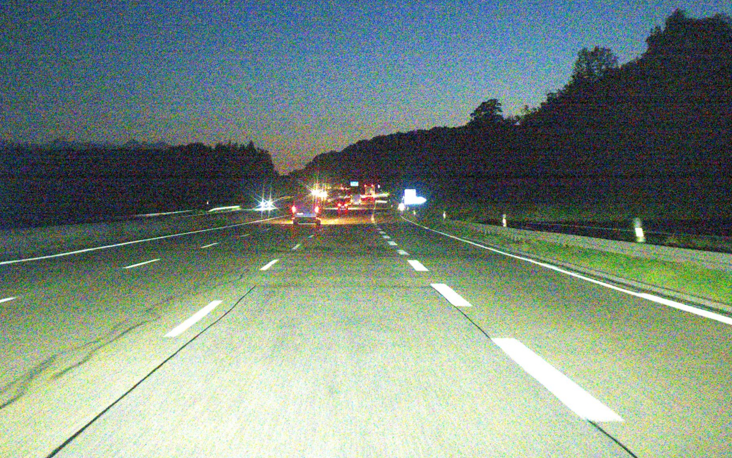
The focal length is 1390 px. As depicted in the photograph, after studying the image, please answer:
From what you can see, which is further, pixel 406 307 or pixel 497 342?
pixel 406 307

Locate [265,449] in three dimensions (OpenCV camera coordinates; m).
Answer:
(-0.65, 1.40, 8.88)

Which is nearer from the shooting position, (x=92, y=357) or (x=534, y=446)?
(x=534, y=446)

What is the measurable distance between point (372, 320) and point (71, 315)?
170 inches

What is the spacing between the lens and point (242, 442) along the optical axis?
9160 millimetres

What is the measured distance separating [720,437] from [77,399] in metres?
5.06

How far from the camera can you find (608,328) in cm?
1842

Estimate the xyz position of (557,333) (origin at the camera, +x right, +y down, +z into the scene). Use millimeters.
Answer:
(2429, 1312, 17579)

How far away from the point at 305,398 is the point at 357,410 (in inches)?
32.5

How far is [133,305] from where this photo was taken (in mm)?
21996

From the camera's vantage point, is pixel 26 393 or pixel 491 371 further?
pixel 491 371

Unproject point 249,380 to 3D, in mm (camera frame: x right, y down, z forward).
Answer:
(-1057, 1365, 12574)

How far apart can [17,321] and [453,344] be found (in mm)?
6229

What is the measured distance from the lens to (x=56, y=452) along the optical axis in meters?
8.74

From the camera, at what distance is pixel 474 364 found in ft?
45.8

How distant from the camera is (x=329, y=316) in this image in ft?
64.6

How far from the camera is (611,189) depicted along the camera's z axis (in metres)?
72.1

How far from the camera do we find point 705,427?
10.1 meters

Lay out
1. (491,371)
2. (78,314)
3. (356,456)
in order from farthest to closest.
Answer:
(78,314) > (491,371) > (356,456)

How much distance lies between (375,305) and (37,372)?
9699 mm

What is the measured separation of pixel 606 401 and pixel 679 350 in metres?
4.47

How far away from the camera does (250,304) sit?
22213mm

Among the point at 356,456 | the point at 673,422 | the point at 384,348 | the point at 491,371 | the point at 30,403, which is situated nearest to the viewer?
the point at 356,456
